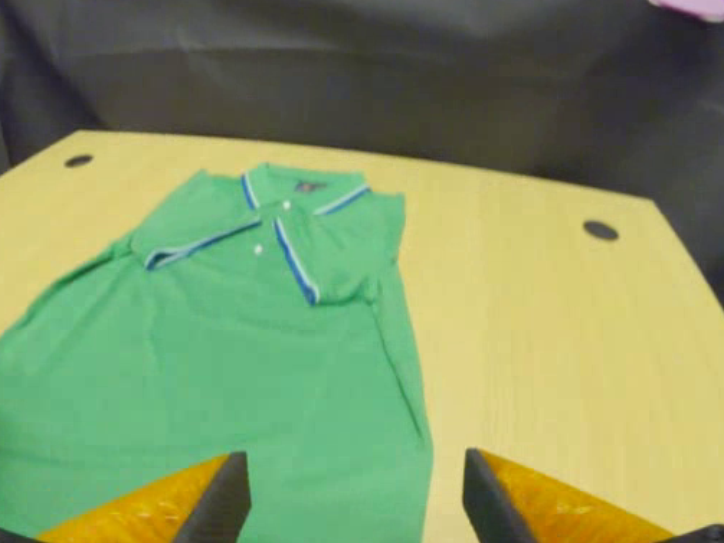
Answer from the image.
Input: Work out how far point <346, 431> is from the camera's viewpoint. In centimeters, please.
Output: 30.9 centimetres
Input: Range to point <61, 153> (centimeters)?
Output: 71.2 centimetres
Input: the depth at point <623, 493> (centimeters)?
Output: 25.7 centimetres
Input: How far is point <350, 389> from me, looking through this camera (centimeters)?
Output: 34.2 centimetres
